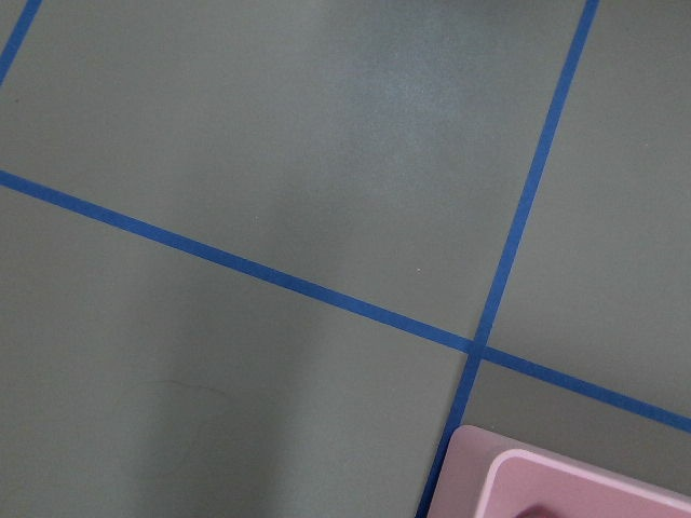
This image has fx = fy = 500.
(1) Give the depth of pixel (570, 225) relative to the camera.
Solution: roughly 37.5 centimeters
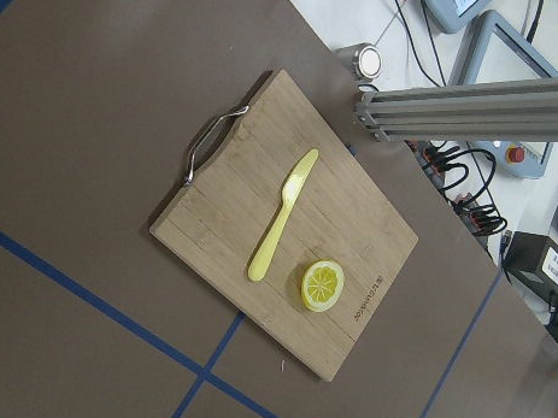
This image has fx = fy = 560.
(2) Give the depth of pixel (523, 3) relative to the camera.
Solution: roughly 109.2 centimeters
